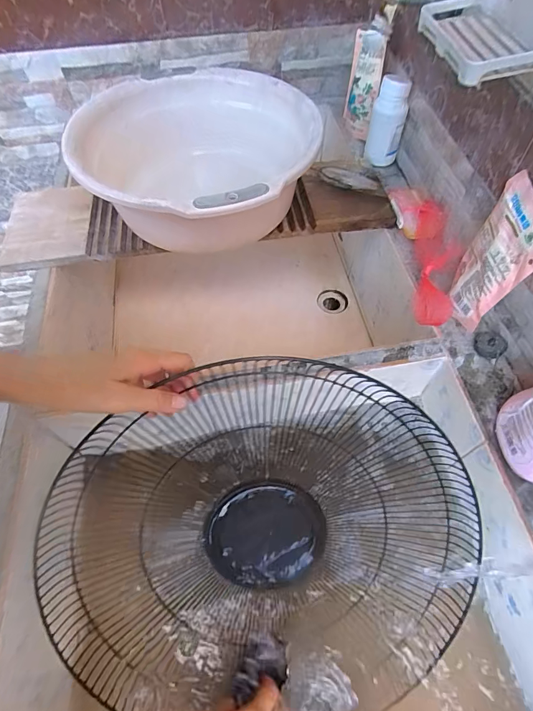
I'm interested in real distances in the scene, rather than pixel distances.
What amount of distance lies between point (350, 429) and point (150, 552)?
27.6 centimetres

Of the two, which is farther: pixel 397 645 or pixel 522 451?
pixel 397 645

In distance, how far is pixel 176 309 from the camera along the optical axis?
0.78m

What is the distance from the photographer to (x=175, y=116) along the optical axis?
61.0 centimetres

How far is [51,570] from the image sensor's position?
15.04 inches

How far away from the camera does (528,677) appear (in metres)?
0.38

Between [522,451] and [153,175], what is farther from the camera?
[153,175]

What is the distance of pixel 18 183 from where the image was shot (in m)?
0.81

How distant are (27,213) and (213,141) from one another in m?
0.31

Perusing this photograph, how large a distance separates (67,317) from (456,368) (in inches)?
21.66

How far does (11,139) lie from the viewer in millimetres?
769

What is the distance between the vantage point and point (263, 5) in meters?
0.64

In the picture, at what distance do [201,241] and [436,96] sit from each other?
37.6 cm

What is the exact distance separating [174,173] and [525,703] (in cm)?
81.6

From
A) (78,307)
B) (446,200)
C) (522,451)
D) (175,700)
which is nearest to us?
(522,451)

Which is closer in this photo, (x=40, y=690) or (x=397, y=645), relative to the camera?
(x=40, y=690)

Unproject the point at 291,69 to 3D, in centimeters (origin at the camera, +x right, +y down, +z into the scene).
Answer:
(4.8, -53.2, 73.0)

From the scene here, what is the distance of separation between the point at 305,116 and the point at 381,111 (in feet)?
0.45

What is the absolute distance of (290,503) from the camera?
439 mm

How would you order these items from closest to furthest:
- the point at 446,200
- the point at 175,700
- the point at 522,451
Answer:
the point at 522,451
the point at 175,700
the point at 446,200

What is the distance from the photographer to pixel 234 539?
443 millimetres

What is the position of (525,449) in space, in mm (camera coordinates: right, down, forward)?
(243, 88, 354)

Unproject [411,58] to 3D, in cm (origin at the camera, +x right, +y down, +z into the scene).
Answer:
(21.7, -44.0, 57.4)
